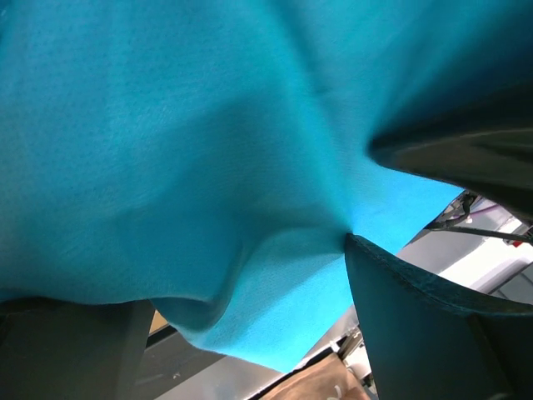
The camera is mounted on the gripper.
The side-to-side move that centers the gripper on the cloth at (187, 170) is 15 millimetres left.
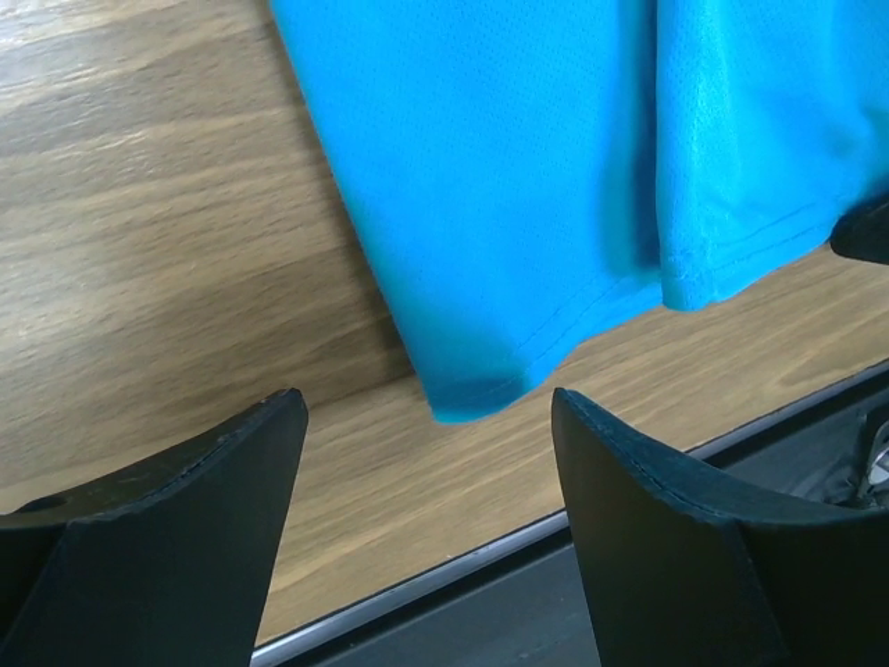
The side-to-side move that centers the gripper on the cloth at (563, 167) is 38 millimetres right.
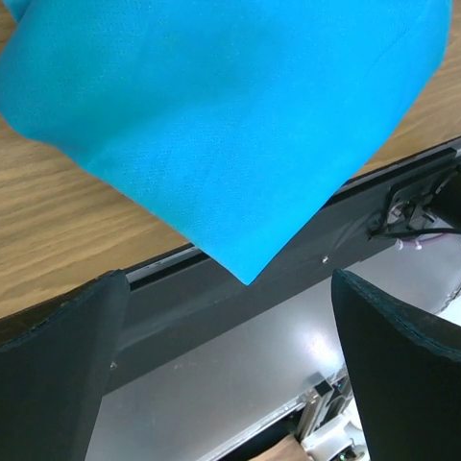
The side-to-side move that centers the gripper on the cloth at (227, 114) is 2 millimetres left.
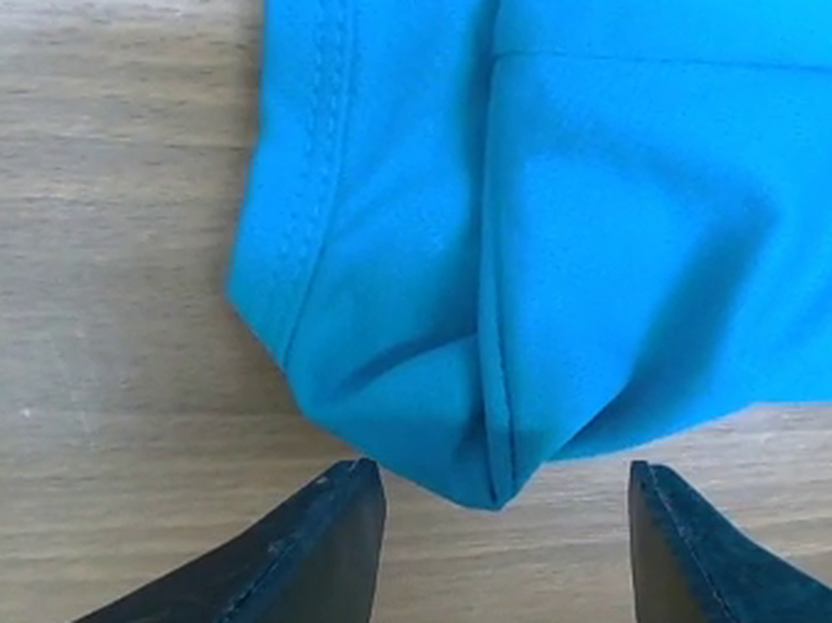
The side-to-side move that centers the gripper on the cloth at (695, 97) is 33 millimetres right.
